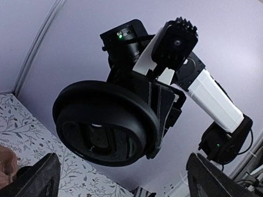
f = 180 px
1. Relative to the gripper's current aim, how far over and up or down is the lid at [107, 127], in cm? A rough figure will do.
left by 1 cm / up by 1 cm
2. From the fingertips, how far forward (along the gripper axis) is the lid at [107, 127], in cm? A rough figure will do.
2 cm
